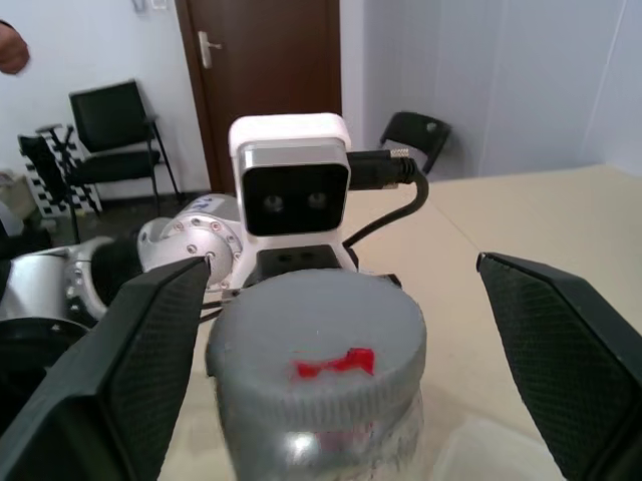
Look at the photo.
**Has the spot at pixel <43, 307> got more than 10 cm of space between it and the camera?**
Yes

**Find the grey ribbed lid and give the pixel.**
<318, 345>

**For this image, determine the depth of the spot at pixel <257, 167>. Round it.**
14 cm

